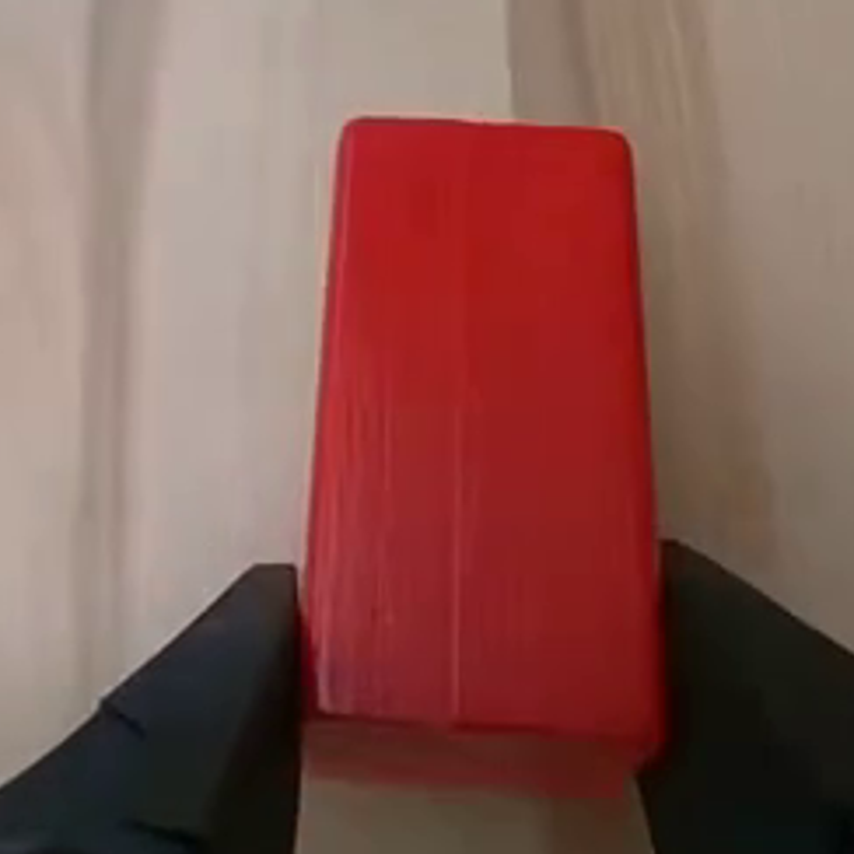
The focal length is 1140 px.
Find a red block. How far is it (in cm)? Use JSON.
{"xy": [481, 512], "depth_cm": 8.9}
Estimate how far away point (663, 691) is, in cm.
7.8
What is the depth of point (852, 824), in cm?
6.0
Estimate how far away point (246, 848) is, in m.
0.071
